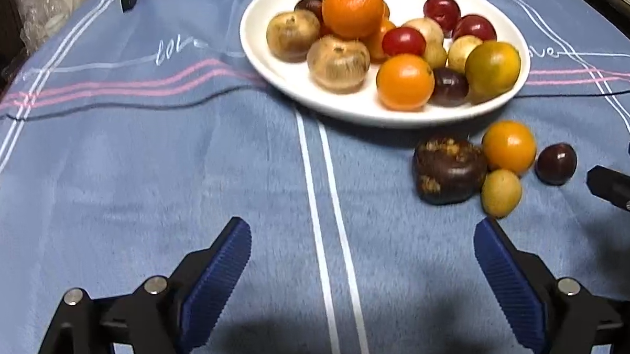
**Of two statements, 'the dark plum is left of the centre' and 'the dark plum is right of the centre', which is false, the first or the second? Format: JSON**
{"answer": "the first"}

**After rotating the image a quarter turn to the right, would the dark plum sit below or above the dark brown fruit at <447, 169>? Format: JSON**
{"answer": "below"}

